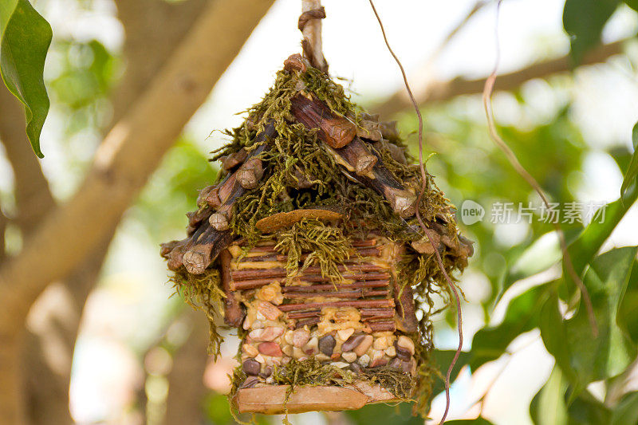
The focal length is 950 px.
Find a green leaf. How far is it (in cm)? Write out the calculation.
Pixel: (508, 327)
Opposite edges: (469, 364), (548, 287)
Span in the image = √((548 − 469)² + (364 − 287)²) = 110 px
Physical span ≈ 7.3 cm
Depth = focal length × physical span / span in the image = 950 × 7.3 / 110 = 63.0 cm
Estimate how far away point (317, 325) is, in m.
0.466
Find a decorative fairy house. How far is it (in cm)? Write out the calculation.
Pixel: (318, 255)
Opposite edges: (289, 57), (340, 408)
Span in the image = √((340 − 289)² + (408 − 57)²) = 355 px
Physical span ≈ 17.3 cm
Depth = focal length × physical span / span in the image = 950 × 17.3 / 355 = 46.3 cm
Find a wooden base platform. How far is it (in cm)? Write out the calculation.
Pixel: (309, 399)
Opposite edges: (233, 402), (392, 395)
Span in the image = √((392 − 233)² + (402 − 395)²) = 159 px
Physical span ≈ 7.6 cm
Depth = focal length × physical span / span in the image = 950 × 7.6 / 159 = 45.4 cm
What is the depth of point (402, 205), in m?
0.444
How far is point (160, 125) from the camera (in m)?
0.667
